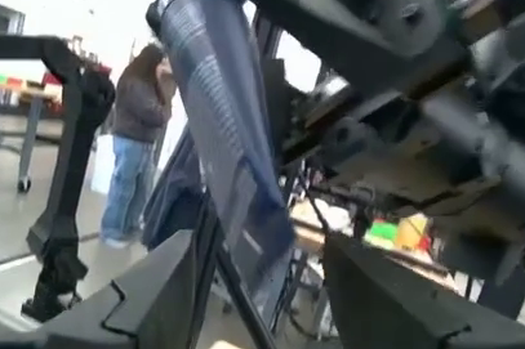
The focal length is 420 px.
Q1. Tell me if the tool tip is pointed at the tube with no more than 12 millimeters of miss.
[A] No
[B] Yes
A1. A

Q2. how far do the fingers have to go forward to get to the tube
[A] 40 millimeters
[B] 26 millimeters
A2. B

